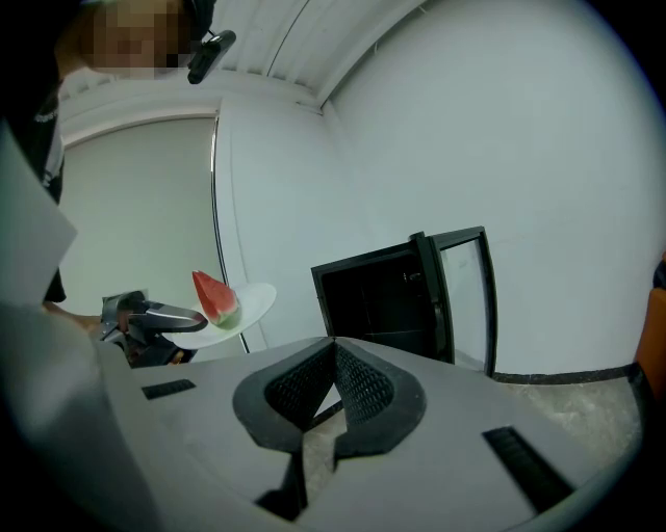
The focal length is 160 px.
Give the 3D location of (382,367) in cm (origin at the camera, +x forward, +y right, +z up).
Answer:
(6.8, 2.4, -5.1)

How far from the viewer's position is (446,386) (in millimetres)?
50

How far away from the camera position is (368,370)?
0.232 feet

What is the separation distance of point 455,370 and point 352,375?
0.057m

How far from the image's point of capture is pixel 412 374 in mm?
61

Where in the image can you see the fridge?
[390, 295]

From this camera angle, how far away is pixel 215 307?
0.171 meters

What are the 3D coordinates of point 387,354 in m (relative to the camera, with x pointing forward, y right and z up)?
(0.080, 0.031, -0.052)

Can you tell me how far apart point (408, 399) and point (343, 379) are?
0.052 metres

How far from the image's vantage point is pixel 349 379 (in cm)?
8.3

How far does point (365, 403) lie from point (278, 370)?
0.052 meters

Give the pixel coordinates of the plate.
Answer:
(246,308)

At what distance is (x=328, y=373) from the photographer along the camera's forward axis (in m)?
0.092

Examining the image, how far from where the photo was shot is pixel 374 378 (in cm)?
6.7

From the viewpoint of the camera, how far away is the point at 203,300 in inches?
6.90

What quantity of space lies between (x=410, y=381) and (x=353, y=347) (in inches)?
1.56
